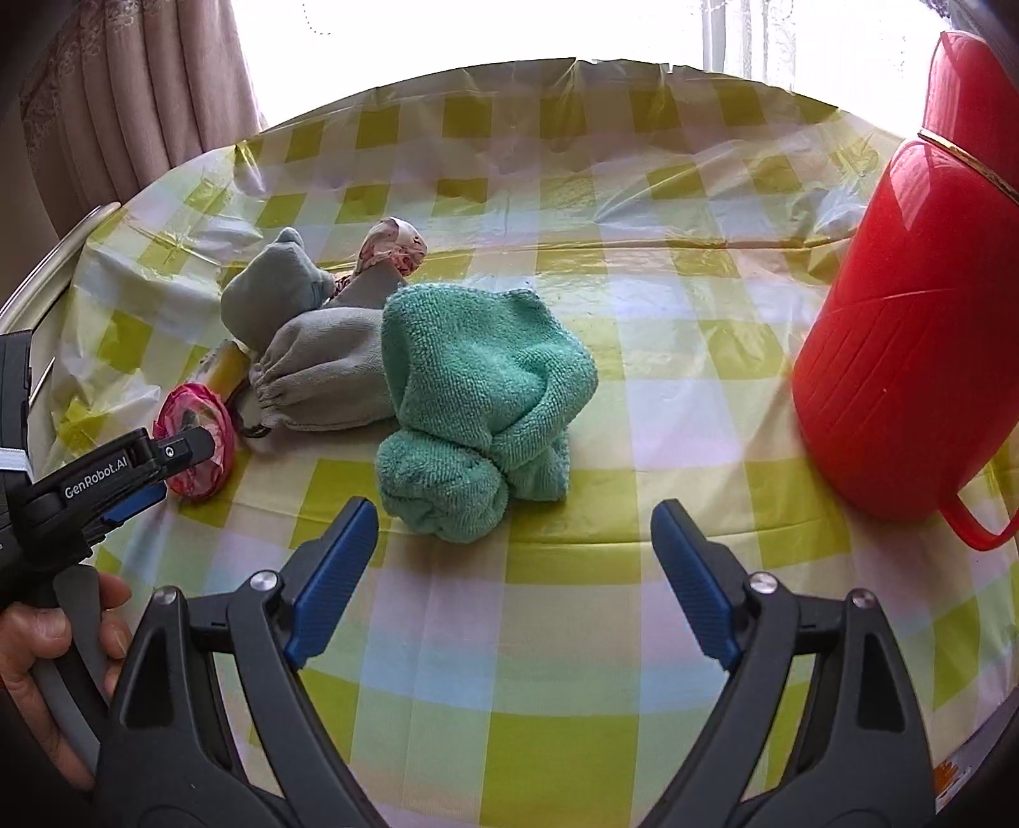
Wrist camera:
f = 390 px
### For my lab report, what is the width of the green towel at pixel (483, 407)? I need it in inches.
Around 2.8 inches.

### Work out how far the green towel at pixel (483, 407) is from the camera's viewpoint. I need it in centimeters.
Around 13.9 centimeters.

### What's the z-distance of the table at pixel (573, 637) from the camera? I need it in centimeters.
Around 13.0 centimeters.

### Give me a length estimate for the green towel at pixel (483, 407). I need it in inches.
Around 4.0 inches.

